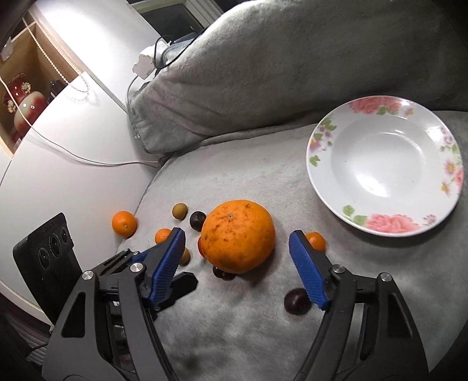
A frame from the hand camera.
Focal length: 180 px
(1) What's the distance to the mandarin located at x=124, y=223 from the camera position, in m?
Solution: 0.349 metres.
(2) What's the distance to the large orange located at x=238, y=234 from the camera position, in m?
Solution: 0.142 metres.
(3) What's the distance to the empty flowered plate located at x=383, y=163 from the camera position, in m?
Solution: 0.141 metres.
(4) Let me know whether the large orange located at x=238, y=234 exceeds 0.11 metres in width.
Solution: nope
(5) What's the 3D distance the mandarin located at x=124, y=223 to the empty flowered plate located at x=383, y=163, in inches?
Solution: approx 18.6 inches
